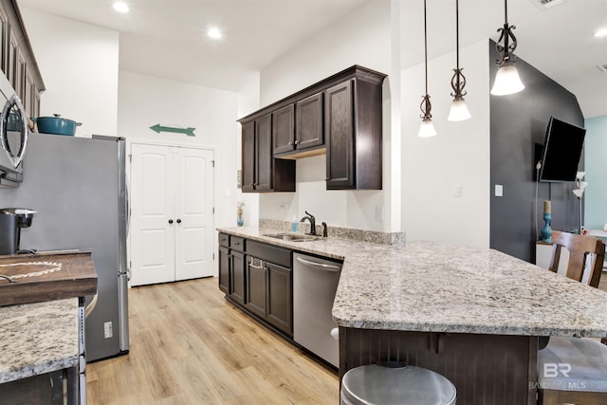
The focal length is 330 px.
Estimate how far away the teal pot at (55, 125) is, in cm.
245.5
